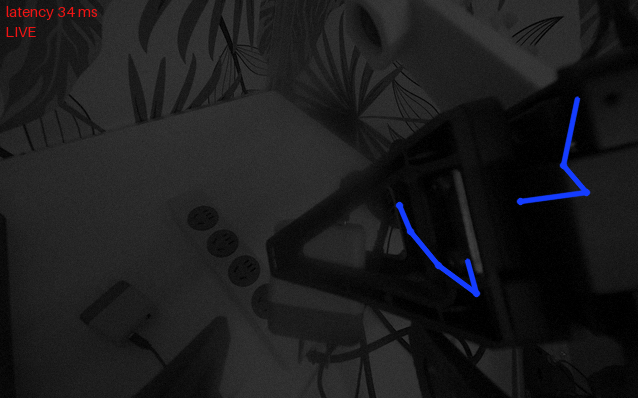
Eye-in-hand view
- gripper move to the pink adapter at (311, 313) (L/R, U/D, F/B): Left 3 mm; up 8 mm; back 1 mm.
